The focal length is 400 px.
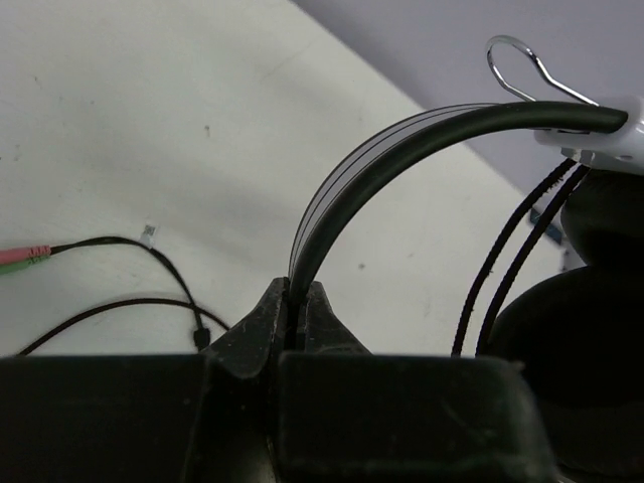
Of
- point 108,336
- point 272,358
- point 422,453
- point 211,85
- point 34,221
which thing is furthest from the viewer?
point 211,85

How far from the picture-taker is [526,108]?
10.5 cm

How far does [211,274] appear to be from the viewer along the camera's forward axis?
0.342 m

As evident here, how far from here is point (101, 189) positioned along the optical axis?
0.301 m

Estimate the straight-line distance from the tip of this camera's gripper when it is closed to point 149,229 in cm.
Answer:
21.3

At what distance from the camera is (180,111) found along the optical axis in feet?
1.100

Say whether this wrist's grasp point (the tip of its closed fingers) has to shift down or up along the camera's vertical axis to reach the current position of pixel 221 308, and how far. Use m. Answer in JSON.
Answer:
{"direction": "down", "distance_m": 0.038}

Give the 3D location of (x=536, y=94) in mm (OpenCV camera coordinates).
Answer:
(238, -162, 418)

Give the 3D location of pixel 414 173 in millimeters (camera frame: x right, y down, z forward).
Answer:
(120, -87, 477)

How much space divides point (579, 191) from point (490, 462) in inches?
6.22

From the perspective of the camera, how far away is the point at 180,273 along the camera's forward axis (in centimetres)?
32.9

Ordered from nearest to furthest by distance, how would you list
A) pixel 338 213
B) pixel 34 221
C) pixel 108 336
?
pixel 338 213 < pixel 34 221 < pixel 108 336

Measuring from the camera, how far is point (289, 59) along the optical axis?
0.394m

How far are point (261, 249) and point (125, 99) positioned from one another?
16.7cm

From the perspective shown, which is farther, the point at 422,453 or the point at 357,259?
the point at 357,259

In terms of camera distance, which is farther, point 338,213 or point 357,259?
point 357,259

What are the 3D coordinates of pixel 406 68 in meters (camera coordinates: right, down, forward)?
(0.104, -0.201, 0.446)

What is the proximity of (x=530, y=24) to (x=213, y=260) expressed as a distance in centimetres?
35.0

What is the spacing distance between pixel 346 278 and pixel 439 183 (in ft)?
0.615

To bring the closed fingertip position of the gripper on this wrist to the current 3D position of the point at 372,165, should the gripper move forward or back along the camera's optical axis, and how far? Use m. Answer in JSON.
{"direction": "back", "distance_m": 0.043}

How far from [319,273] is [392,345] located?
128 millimetres

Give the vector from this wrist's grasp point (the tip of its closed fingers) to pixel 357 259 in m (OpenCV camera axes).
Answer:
(0.052, -0.002, 0.276)

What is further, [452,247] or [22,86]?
[452,247]

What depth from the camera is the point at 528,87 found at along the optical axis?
16.24 inches

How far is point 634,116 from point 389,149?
6.8 centimetres

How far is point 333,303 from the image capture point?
40.7 cm

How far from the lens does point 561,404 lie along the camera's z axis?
144 millimetres
